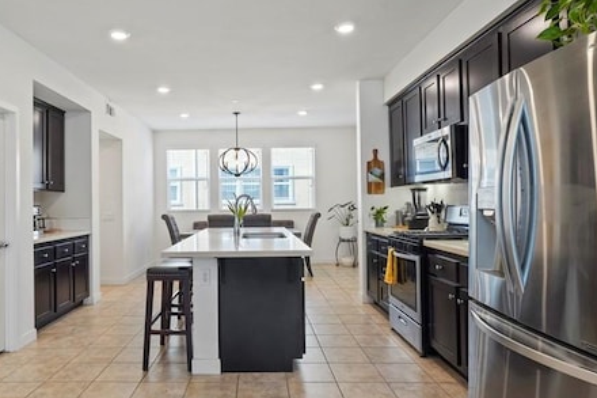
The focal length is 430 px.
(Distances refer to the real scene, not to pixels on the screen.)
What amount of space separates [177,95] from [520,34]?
14.0ft

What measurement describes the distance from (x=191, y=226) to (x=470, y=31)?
6.42m

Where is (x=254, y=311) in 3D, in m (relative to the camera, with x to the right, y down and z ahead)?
(-0.33, 0.81, 3.08)

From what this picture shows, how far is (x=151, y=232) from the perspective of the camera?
320 inches

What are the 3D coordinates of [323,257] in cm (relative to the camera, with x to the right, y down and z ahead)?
(48, 119, 884)

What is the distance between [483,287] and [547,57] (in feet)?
3.27

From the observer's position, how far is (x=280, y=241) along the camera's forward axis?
3.64 m

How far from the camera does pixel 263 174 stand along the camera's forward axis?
8.74 metres

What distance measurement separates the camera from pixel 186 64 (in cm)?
452

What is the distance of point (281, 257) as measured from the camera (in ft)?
10.1

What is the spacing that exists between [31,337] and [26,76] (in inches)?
91.8

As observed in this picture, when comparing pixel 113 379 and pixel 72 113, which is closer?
pixel 113 379

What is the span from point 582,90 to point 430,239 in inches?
81.2

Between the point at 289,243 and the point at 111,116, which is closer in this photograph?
the point at 289,243

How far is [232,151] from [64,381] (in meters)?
4.83

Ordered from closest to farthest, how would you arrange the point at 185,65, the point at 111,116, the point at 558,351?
the point at 558,351, the point at 185,65, the point at 111,116

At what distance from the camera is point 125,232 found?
6.42 metres

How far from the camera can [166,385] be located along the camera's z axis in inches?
111

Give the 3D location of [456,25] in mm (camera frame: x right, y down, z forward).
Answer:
(1209, -1346, 3557)

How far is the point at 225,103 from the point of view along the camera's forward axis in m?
6.48

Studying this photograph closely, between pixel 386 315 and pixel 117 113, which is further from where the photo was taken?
pixel 117 113

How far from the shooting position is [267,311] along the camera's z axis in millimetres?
3089

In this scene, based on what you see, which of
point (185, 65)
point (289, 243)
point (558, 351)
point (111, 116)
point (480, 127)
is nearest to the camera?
point (558, 351)
